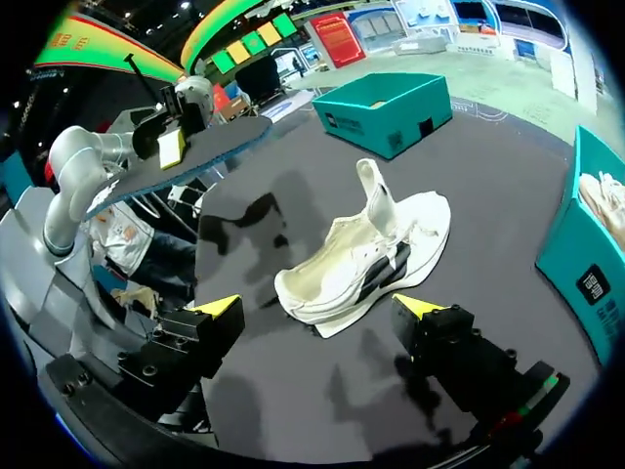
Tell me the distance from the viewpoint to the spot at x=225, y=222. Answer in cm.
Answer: 63.1
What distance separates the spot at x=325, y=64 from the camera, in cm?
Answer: 587.7
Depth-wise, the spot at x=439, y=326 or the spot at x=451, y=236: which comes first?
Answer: spot at x=439, y=326
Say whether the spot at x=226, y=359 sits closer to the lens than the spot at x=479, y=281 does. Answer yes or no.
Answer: No
